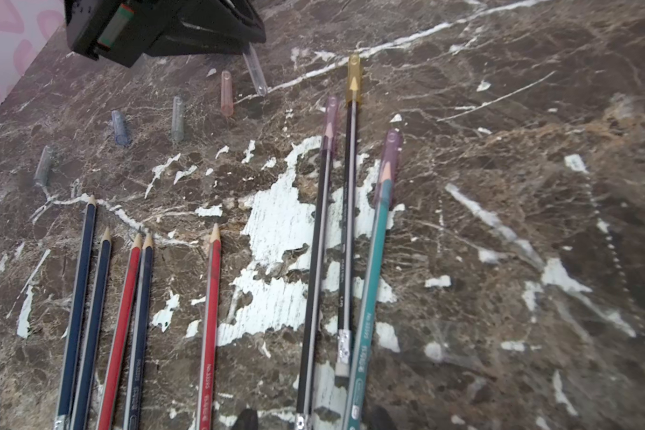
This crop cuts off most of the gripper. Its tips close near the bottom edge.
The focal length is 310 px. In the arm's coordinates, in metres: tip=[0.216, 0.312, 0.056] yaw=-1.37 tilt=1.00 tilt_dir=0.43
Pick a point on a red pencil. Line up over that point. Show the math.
Red pencil: at (105, 413)
Where the gripper would land: (345, 427)
Offset right in the picture ≈ -0.134 m
Offset up in the picture ≈ 0.006 m
Picture right, in the arm's axes = (cos(yaw), sin(yaw)) = (cos(-1.37), sin(-1.37)) = (0.199, -0.980)
Picture up, in the arm's axes = (-sin(yaw), cos(yaw)) = (0.980, 0.199)
Move = offset right × picture right + offset up × picture up = -0.134 × (0.199, -0.980) + 0.006 × (0.980, 0.199) = (-0.021, 0.133) m
Target = tip + move = (0.216, 0.312) + (-0.021, 0.133) = (0.195, 0.445) m
Distance to move = √((-0.021)² + 0.133²) = 0.135 m
Lined up to begin with (within 0.02 m)? 0.135 ≥ 0.02, so no
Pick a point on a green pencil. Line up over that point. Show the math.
Green pencil: at (395, 139)
Where the gripper would land: (345, 427)
Offset right in the picture ≈ 0.037 m
Offset up in the picture ≈ 0.140 m
Picture right, in the arm's axes = (cos(yaw), sin(yaw)) = (cos(-1.37), sin(-1.37)) = (0.199, -0.980)
Picture up, in the arm's axes = (-sin(yaw), cos(yaw)) = (0.980, 0.199)
Move = offset right × picture right + offset up × picture up = 0.037 × (0.199, -0.980) + 0.140 × (0.980, 0.199) = (0.145, -0.008) m
Target = tip + move = (0.216, 0.312) + (0.145, -0.008) = (0.361, 0.304) m
Distance to move = √(0.145² + (-0.008)²) = 0.145 m
Lined up to begin with (within 0.02 m)? 0.145 ≥ 0.02, so no
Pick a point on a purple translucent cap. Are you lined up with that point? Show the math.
Purple translucent cap: at (329, 131)
Where the gripper would land: (345, 427)
Offset right in the picture ≈ -0.002 m
Offset up in the picture ≈ 0.159 m
Picture right, in the arm's axes = (cos(yaw), sin(yaw)) = (cos(-1.37), sin(-1.37)) = (0.199, -0.980)
Picture up, in the arm's axes = (-sin(yaw), cos(yaw)) = (0.980, 0.199)
Move = offset right × picture right + offset up × picture up = -0.002 × (0.199, -0.980) + 0.159 × (0.980, 0.199) = (0.155, 0.034) m
Target = tip + move = (0.216, 0.312) + (0.155, 0.034) = (0.371, 0.346) m
Distance to move = √(0.155² + 0.034²) = 0.159 m
Lined up (within 0.02 m)? 0.159 ≥ 0.02, so no
